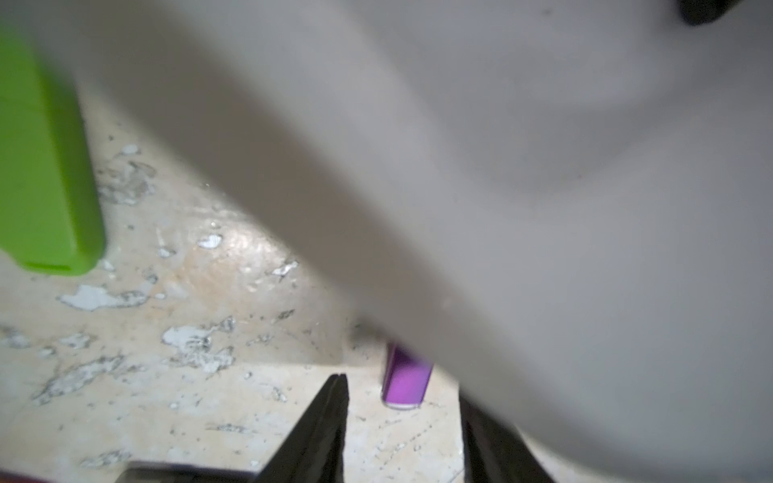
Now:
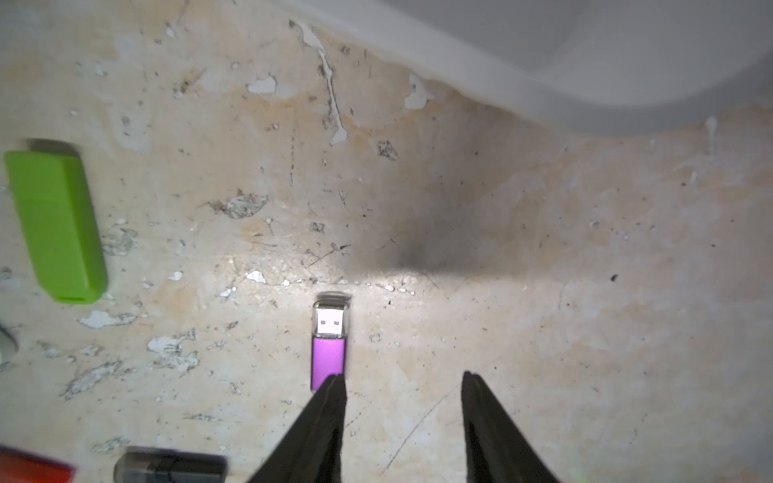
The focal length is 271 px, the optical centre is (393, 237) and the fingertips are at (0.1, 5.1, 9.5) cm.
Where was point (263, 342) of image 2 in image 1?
[324, 338]
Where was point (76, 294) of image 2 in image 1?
[57, 261]
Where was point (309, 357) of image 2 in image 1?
[383, 359]
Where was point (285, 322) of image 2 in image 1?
[357, 314]
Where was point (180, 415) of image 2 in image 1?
[203, 425]
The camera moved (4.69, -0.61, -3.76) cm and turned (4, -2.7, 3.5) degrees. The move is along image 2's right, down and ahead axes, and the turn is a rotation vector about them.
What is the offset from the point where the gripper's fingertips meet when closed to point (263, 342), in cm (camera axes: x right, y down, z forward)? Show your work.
Match in image 1: (324, 338)
Lens distortion: small
Without the rotation = (324, 338) rotated by (-4, 2.7, -3.5) degrees = (343, 363)
Shift in x = 343 - 263 = 80 px
Pixels from centre = 343 - 393 = -50 px
Depth = (focal length * move right - pixels from centre * move ahead) / shift = (271 * 4.69 - (-50) * (-3.76)) / 80 = (1270.99 - 188) / 80 = 1082.99 / 80 = 13.5 cm
Right of the camera ≈ -6.5 cm
Down from the camera ≈ 4.9 cm
From the fingertips = (right, down, depth) - fingertips = (-6.5, 4.9, 13.5) - (0.1, 5.1, 9.5) = (-6.6, -0.2, 4.0) cm
Between the fingers? no
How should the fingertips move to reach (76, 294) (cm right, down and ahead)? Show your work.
Match in image 1: (57, 261)
Lens distortion: small, but non-square pixels can throw off triangulation
Estimated depth ≈ 11.1 cm
Right of the camera = (x - centre x) * depth / focal length = (76 - 393) * 11.1 / 271 = -13.0 cm
Down from the camera = (y - centre y) * depth / focal length = (294 - 237) * 11.1 / 271 = 2.3 cm
From the fingertips = (right, down, depth) - fingertips = (-13.0, 2.3, 11.1) - (0.1, 5.1, 9.5) = (-13.1, -2.8, 1.6) cm
Between the fingers? no
